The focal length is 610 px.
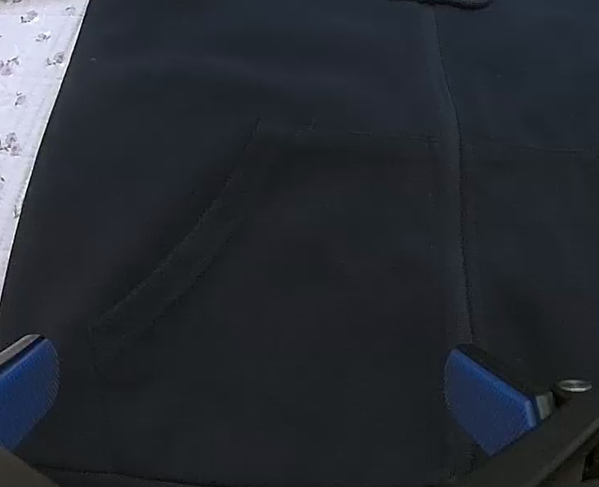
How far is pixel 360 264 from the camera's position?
0.344m

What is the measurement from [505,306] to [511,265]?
0.088ft

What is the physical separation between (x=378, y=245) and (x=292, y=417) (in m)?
0.110

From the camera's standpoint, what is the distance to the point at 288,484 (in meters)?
0.290

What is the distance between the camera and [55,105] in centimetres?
38.5

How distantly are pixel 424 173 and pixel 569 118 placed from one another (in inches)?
4.98

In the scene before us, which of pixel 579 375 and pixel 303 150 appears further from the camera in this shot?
pixel 303 150

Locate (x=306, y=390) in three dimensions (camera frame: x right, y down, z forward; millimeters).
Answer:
(4, 77, 311)

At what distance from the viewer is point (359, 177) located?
1.214ft

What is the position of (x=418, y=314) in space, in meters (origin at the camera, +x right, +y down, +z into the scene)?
(0.066, 0.040, 0.331)

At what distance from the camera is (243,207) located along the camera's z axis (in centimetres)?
35.7

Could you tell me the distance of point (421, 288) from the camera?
0.338m

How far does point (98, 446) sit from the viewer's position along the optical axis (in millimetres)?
292

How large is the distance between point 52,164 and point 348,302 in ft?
0.661

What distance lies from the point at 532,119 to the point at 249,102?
0.644 feet

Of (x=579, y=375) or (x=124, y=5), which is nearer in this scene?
(x=579, y=375)

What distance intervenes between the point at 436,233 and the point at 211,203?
134 mm

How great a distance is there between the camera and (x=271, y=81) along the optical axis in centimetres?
40.2

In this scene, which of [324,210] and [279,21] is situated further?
[279,21]

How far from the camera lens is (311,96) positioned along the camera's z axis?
39.8 cm

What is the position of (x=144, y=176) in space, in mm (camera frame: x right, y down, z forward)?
(-94, -40, 360)
